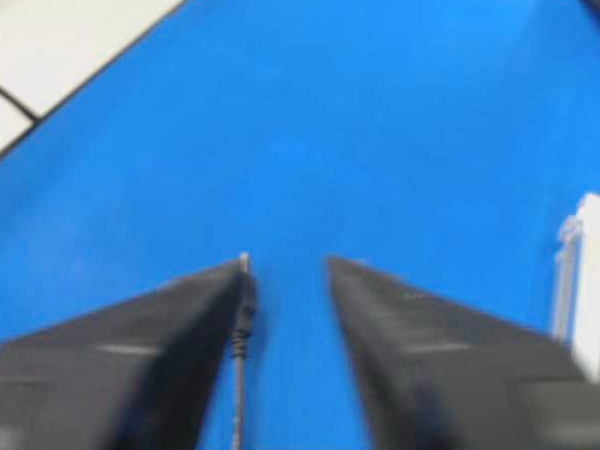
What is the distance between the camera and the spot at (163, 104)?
36.2 centimeters

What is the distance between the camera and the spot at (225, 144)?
34.7 centimeters

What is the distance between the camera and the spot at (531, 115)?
40.7 centimeters

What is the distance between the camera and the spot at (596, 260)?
30.6 centimeters

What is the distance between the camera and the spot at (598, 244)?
31.4 centimeters

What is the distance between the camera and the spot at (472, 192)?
35.2 centimeters

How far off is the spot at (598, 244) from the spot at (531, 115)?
12.0 centimeters

